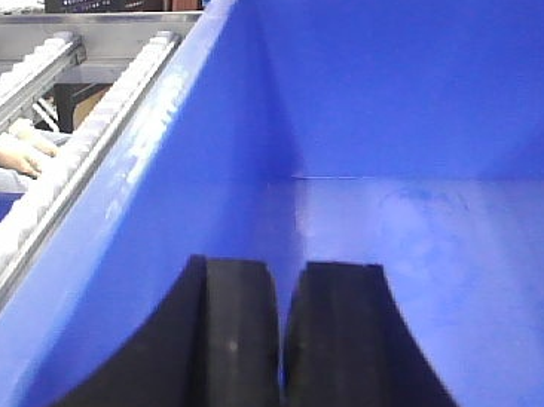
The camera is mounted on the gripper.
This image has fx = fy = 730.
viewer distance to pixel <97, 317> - 197mm
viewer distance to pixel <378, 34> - 548mm
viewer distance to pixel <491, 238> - 510mm
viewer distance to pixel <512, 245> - 502mm
